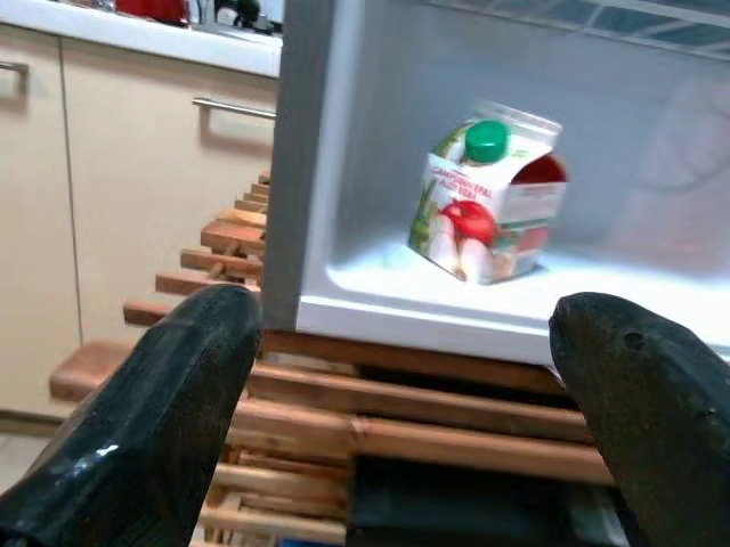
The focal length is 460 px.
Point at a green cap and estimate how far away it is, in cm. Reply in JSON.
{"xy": [487, 137], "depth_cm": 28.5}
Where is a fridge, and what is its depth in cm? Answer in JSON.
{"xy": [381, 74], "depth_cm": 36.1}
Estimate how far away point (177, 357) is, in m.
0.067
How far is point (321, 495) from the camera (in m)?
0.388
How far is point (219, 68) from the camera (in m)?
0.621
